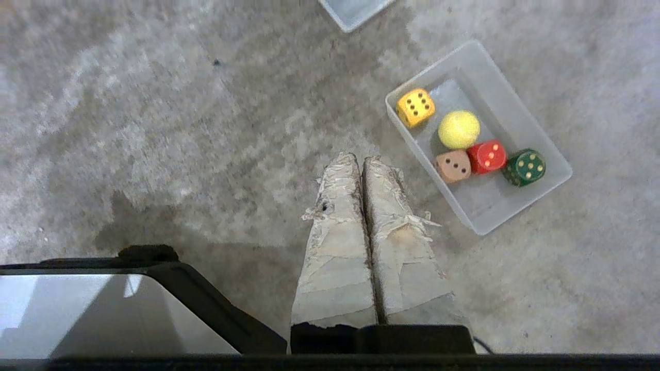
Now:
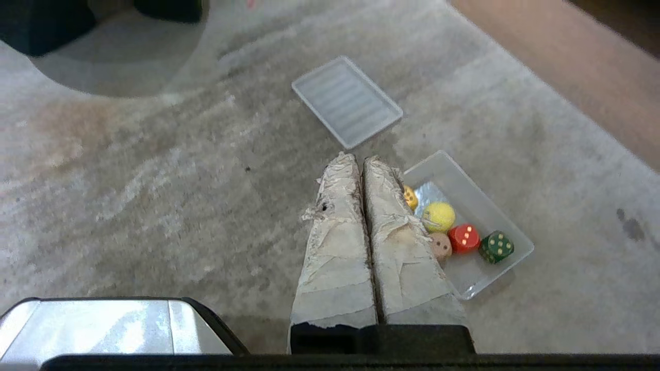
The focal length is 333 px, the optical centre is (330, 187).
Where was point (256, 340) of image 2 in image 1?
[248, 267]
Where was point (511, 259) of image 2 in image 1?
[540, 186]
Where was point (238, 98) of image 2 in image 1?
out of view
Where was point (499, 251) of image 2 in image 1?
[527, 175]
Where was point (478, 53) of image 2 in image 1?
out of view
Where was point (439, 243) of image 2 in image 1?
[457, 165]
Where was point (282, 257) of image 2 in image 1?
[269, 178]
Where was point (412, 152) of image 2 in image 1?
[431, 35]
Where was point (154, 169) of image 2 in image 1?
[94, 64]
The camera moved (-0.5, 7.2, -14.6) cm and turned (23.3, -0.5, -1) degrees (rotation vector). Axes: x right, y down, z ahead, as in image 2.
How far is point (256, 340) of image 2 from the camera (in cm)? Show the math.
Match in image 1: (248, 267)
Lens distortion: small
With the camera's turn undone = (248, 267) rotated by (-23.3, 0.5, 1) degrees = (231, 434)
Parallax in y = 434 - 340 = 94 px
Pixels from centre = 434 - 187 = 247 px
Depth = (focal length · move down - pixels from centre · move ahead) / parallax = (333 · 7.2 - 247 · (-14.6)) / 94 = (2397.6 - (-3606.2)) / 94 = 6003.8 / 94 = 63.9 cm
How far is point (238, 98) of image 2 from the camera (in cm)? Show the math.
Match in image 1: out of view, so can't triangulate
Depth by eye ≈ 91.7 cm
